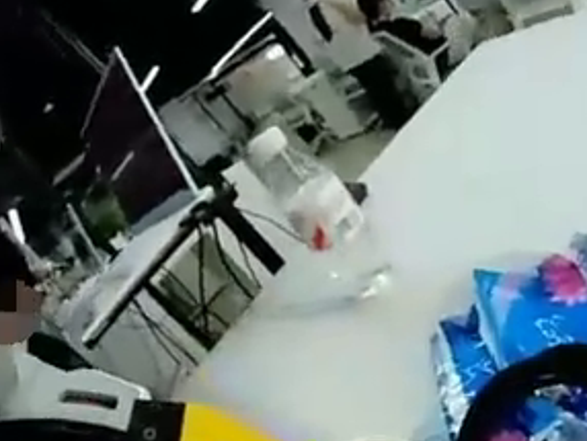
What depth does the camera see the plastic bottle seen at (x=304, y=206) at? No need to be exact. 37cm.
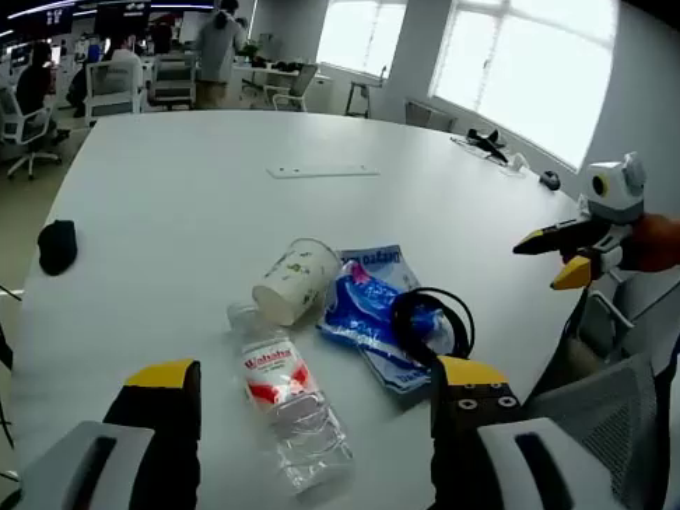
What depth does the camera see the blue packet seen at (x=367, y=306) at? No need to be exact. 32cm.
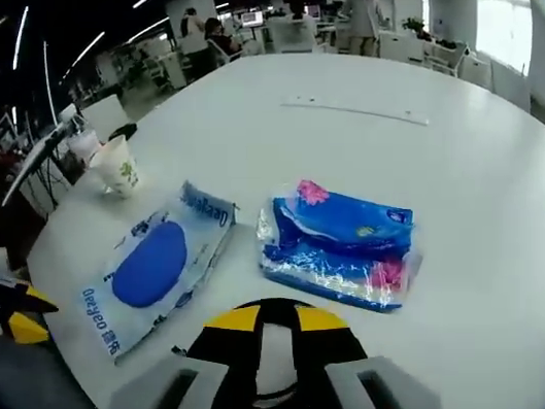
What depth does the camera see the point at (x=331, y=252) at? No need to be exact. 18cm.
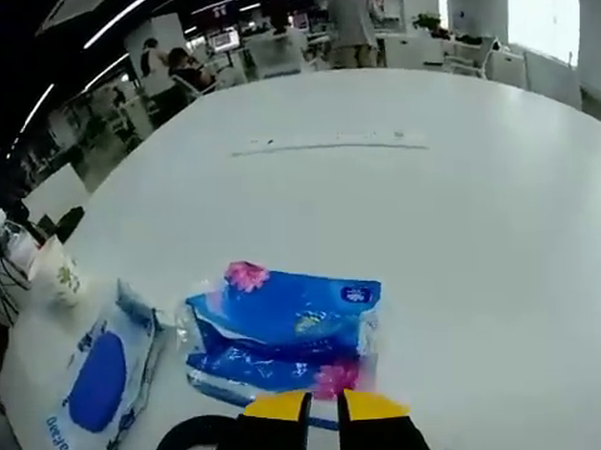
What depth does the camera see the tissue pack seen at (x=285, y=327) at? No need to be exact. 17cm.
